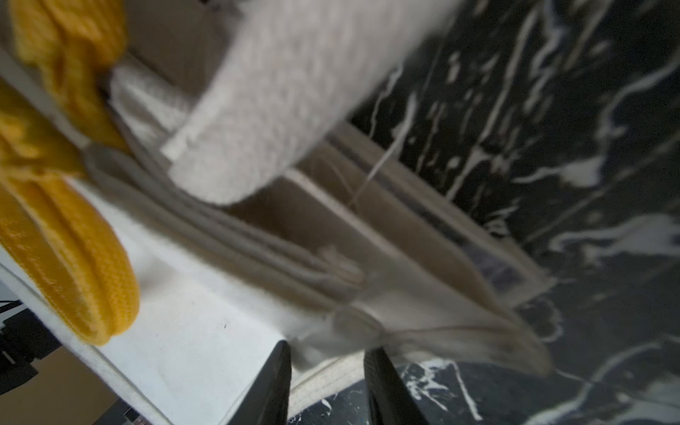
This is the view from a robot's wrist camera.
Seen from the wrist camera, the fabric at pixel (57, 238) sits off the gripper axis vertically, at 5 cm up.
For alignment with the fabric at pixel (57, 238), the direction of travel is left.
